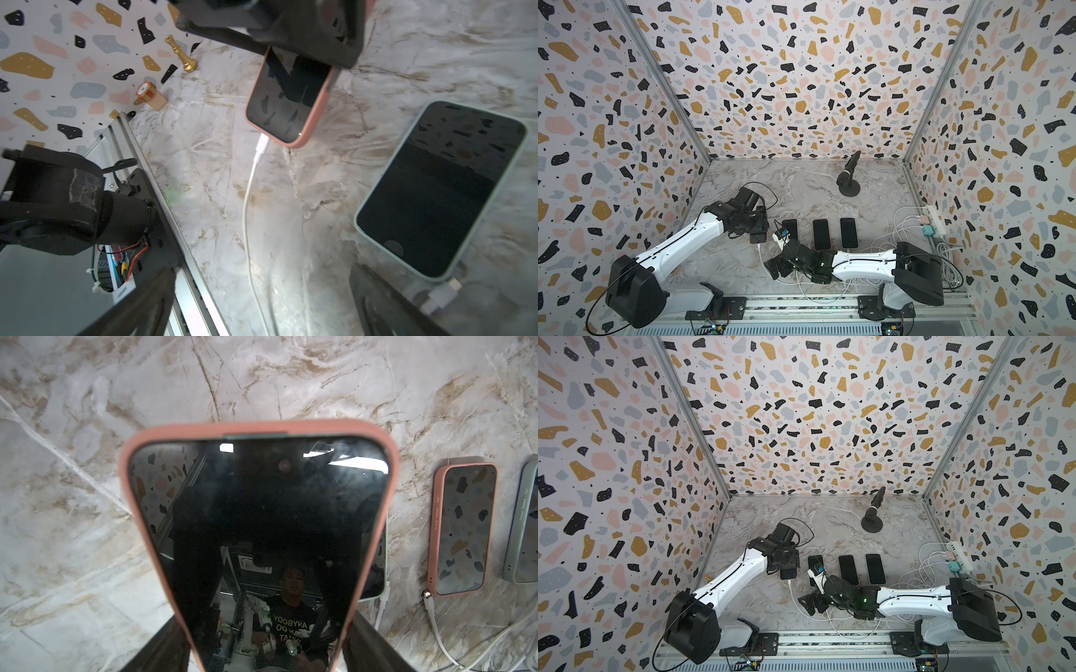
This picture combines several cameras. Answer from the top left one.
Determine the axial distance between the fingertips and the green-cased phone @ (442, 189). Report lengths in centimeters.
7.4 cm ahead.
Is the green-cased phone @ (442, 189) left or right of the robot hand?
Right, that's it.
